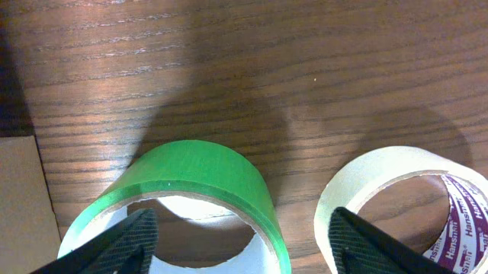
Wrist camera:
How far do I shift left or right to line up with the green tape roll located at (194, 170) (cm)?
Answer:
Left: 1.8 cm
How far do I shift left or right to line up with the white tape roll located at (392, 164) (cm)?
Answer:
Right: 7.6 cm
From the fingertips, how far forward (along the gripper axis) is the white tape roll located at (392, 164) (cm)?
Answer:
About 3.6 cm
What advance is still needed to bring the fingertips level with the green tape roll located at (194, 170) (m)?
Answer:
About 0.010 m
